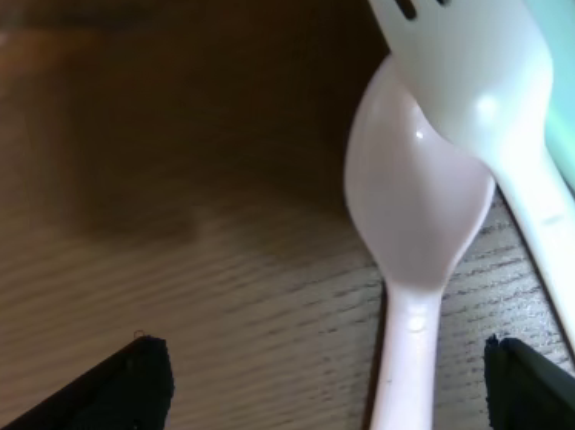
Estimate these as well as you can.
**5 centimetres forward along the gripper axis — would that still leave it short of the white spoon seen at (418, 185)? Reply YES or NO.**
NO.

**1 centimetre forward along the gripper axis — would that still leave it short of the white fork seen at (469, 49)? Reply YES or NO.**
YES.

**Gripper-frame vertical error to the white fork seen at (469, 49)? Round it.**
Move 0.05 metres up.

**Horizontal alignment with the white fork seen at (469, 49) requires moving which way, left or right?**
My answer: right.

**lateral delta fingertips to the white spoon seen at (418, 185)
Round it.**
Should be 0.02 metres to the right.

